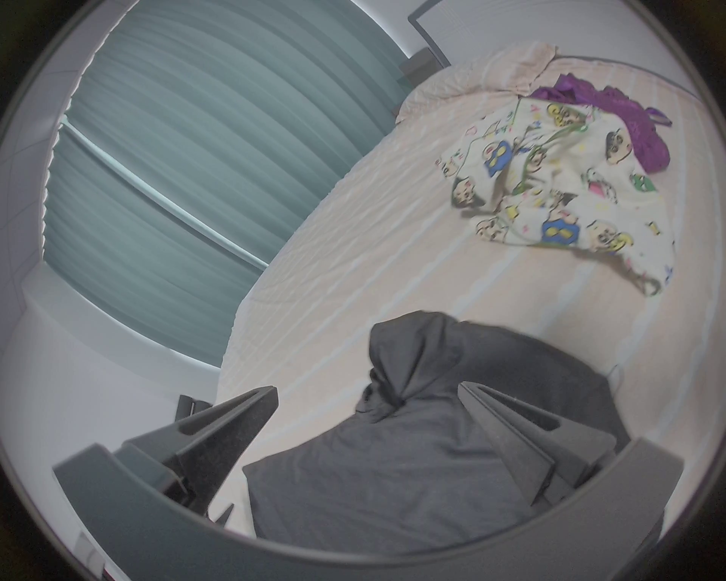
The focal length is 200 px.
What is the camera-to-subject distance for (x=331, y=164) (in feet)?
3.73

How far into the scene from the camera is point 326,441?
23.3 centimetres

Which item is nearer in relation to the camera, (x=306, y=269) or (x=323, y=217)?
(x=306, y=269)

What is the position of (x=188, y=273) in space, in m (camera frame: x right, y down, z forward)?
(-1.393, -0.138, 1.245)

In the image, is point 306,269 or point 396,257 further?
point 306,269

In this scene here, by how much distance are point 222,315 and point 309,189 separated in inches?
53.28

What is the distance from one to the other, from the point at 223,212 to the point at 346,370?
1.40 meters

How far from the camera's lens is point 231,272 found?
136.9 centimetres

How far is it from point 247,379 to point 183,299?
56.67 inches

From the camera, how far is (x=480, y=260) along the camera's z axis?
0.718ft

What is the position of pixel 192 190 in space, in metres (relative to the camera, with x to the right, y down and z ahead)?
(-1.118, -0.659, 0.942)

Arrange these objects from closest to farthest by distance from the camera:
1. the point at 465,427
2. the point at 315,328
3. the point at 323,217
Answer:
the point at 465,427, the point at 315,328, the point at 323,217

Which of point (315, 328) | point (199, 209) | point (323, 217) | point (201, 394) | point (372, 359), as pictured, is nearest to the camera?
point (372, 359)

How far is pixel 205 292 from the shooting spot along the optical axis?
137.8cm

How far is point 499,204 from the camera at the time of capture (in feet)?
0.62

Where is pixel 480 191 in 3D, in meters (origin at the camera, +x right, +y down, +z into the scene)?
(0.137, -0.115, 0.192)

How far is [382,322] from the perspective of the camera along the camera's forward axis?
0.27 meters

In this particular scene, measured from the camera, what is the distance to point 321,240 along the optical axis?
64.3 centimetres

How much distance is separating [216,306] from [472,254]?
75.44 inches

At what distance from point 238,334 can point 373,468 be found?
95.1cm

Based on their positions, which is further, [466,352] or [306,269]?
[306,269]

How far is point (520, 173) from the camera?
0.511 feet

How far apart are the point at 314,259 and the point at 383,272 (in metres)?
0.33
